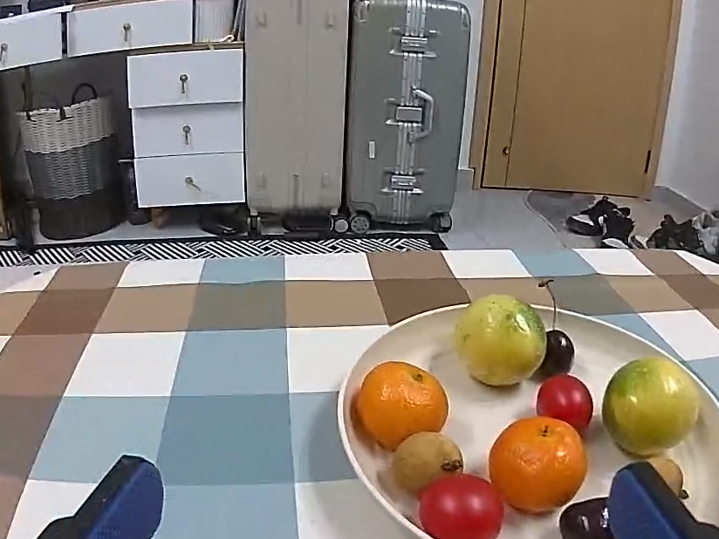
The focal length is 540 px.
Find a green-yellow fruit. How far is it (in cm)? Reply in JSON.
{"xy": [497, 331], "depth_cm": 34.0}
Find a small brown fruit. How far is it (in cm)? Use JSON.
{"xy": [425, 458], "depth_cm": 26.8}
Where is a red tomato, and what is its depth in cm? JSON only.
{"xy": [459, 508], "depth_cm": 23.6}
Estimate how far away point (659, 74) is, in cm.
240.1
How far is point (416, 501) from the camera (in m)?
0.275
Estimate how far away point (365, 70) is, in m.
1.630
